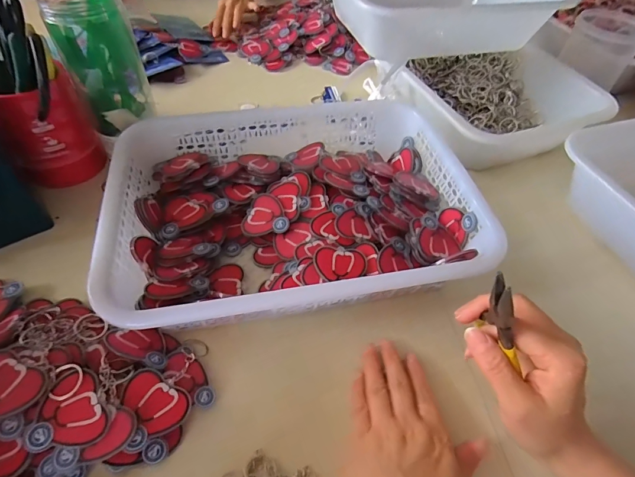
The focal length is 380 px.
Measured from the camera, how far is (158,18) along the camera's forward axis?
0.742 meters

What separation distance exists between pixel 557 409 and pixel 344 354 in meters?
0.166

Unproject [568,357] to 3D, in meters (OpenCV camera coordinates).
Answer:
(0.157, 0.074, 0.237)

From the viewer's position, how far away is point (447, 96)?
58.1 cm

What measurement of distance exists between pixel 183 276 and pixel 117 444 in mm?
146

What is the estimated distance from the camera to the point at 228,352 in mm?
348

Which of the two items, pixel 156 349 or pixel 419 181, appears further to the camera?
pixel 419 181

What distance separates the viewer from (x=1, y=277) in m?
0.385

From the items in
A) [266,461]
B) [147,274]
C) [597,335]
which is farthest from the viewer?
[597,335]

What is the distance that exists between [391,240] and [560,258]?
24.4 cm

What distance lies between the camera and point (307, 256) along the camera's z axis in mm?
385

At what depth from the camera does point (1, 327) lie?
12.82 inches

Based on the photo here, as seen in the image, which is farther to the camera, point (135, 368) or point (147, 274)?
point (147, 274)

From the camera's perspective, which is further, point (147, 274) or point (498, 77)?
point (498, 77)

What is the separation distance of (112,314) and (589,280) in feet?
1.633

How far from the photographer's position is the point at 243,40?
28.23 inches

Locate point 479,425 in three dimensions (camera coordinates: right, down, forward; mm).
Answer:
(135, 157, 317)

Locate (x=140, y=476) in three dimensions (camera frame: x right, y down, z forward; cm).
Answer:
(-13.3, 17.8, 28.4)

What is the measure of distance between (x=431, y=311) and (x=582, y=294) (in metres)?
0.206

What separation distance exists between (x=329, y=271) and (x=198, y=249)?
0.441ft

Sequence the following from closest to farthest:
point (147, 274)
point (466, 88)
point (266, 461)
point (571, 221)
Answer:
point (266, 461), point (147, 274), point (571, 221), point (466, 88)

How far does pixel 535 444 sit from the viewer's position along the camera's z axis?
24.5 cm

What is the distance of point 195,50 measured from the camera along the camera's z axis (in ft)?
2.191
